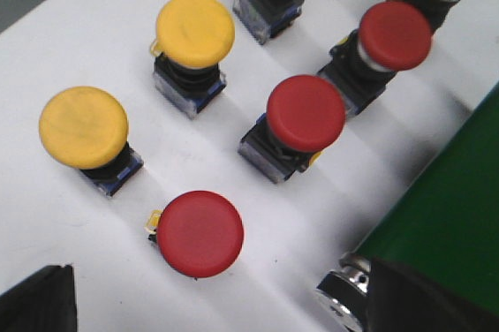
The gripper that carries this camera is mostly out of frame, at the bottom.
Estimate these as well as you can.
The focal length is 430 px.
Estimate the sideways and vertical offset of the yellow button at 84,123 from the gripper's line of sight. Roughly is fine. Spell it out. six centimetres left / three centimetres up
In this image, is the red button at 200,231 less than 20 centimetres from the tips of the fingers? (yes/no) yes
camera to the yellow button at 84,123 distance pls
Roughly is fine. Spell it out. nineteen centimetres
